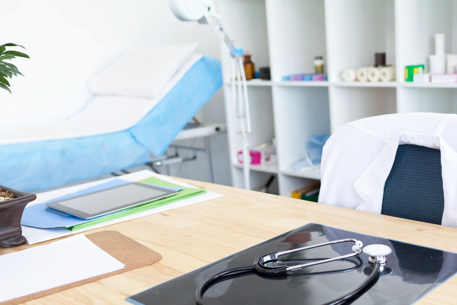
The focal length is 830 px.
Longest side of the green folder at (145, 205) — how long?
I make the green folder at (145, 205) about 0.30 metres.
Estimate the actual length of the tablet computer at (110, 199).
0.27 metres or so.
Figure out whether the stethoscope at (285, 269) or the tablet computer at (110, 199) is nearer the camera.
The stethoscope is closest.
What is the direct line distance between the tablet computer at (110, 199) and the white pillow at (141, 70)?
Looks like 1.66 metres.
